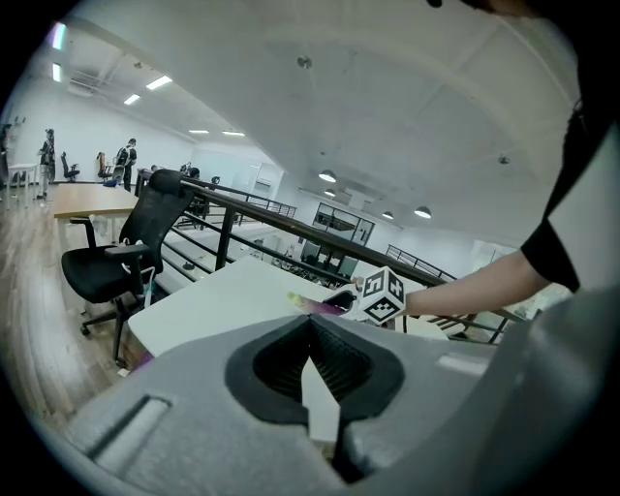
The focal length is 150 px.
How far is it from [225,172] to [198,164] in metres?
1.597

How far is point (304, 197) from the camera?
26.530 ft

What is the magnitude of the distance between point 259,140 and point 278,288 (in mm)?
3637

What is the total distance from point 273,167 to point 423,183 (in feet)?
18.191

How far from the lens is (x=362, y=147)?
363.0 cm

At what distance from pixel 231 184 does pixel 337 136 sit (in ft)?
14.257

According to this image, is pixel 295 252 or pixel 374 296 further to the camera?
pixel 295 252

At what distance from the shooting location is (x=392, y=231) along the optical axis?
7.813m

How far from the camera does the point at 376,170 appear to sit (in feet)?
14.910

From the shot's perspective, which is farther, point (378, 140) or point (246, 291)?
point (378, 140)

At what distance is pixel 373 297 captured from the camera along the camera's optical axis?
0.910ft

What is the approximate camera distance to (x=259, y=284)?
0.565 meters

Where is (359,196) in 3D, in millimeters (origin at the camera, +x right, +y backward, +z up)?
(2363, -6610, 2438)

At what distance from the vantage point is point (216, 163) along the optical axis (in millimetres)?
5001

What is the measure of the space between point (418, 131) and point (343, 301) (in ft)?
12.927

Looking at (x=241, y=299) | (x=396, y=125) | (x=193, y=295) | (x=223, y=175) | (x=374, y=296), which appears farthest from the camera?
(x=223, y=175)

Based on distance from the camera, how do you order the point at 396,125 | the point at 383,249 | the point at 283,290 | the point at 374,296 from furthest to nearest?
the point at 383,249 > the point at 396,125 > the point at 283,290 > the point at 374,296

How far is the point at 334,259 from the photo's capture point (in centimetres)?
921.3

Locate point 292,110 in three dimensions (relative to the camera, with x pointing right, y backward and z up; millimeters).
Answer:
(-429, -2654, 3163)

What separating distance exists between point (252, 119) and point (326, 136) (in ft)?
7.329

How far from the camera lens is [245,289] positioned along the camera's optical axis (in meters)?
0.497

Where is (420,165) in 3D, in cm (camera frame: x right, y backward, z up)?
(309.8, -321.6, 230.1)
